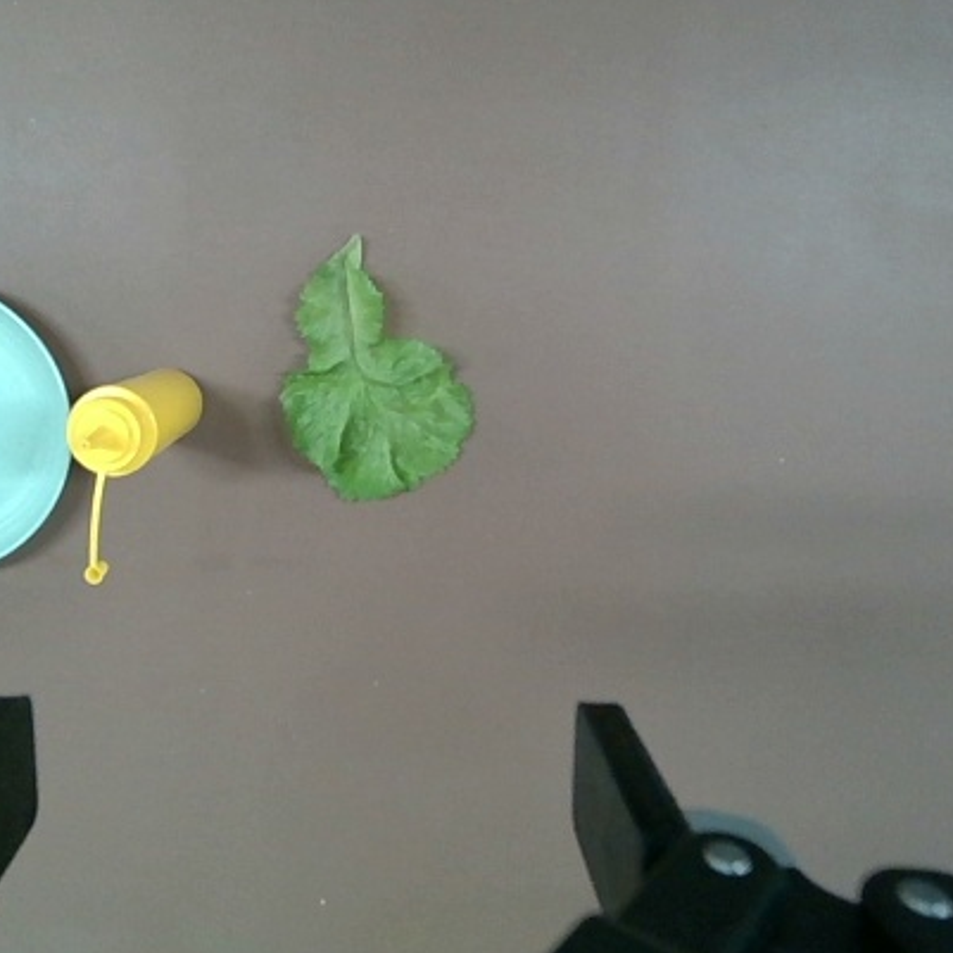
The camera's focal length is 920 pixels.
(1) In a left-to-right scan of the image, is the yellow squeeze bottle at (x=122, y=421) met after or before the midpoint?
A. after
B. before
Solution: B.
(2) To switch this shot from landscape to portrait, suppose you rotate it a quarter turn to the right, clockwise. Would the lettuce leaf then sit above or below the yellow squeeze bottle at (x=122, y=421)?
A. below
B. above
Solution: A.
